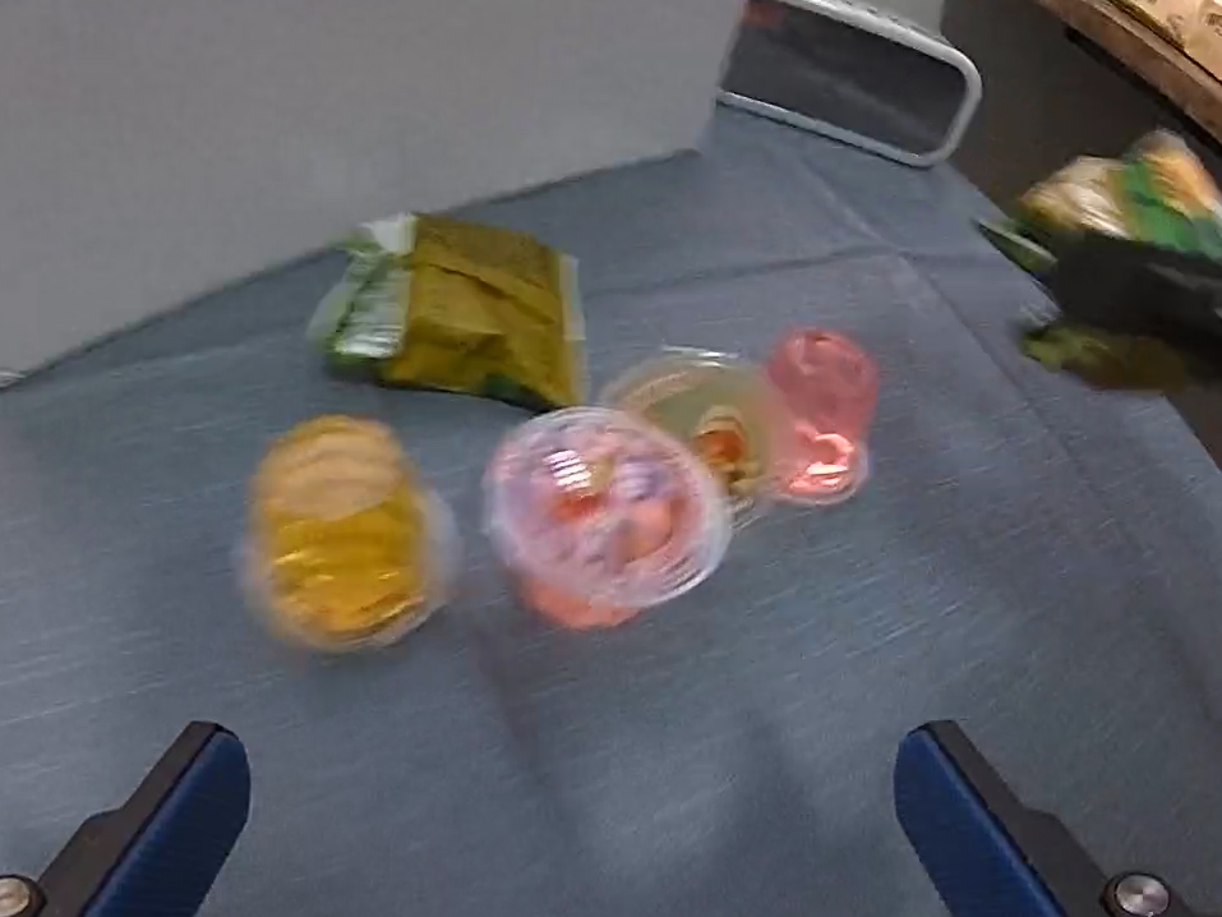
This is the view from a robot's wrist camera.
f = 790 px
From the viewpoint of someone facing the lens, which side is the pink-lidded cup at (x=604, y=517) on when compared to the yellow jelly cup at (x=342, y=531), left or right?

Left

Between the small pink cup at (x=822, y=414) and the image centre, which has the smaller pixel x-coordinate, the centre or the object?

The centre

Which would be the incorrect pick if the instruction was 'take the one on the left in this view', the pink-lidded cup at (x=604, y=517) or the small pink cup at (x=822, y=414)?

The small pink cup

If an outpainting tool extended the scene outward past the orange-lidded cup at (x=695, y=414), away from the yellow jelly cup at (x=342, y=531), which border would grow, right or left?

Right

